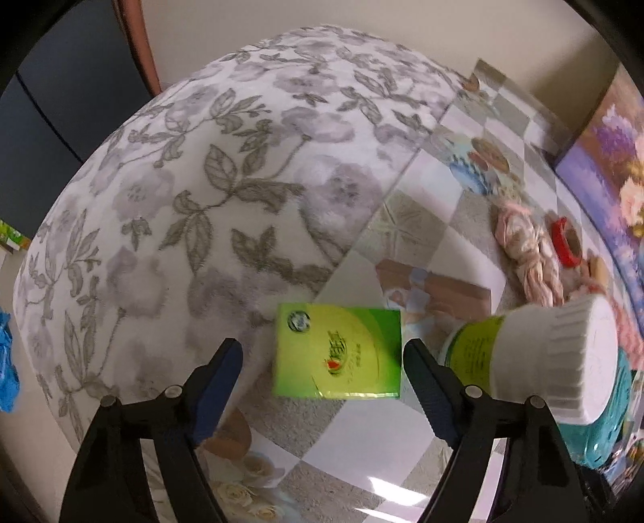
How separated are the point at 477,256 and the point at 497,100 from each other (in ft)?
0.976

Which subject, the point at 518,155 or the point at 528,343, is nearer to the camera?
the point at 528,343

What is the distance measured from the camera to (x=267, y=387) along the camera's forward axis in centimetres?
12.7

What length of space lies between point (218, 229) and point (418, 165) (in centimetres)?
16.3

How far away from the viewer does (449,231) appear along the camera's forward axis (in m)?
0.163

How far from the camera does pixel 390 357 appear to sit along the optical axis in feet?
0.376

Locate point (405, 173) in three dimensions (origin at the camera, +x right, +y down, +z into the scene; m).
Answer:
(0.067, -0.082, 0.175)

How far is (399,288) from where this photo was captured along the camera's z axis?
0.486 feet

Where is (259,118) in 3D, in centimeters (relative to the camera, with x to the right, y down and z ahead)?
(-5.6, -14.2, 18.5)

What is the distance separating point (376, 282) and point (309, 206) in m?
0.066

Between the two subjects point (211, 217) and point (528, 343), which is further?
point (211, 217)

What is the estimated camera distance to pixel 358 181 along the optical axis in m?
0.169

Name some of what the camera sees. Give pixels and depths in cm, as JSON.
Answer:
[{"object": "green packet", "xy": [338, 352], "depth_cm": 11.3}]

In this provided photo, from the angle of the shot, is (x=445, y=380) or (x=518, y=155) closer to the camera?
(x=445, y=380)

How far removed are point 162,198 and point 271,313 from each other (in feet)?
0.416

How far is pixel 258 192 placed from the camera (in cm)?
16.1

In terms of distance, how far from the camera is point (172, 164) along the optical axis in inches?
6.55

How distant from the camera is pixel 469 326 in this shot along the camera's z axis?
4.79 inches
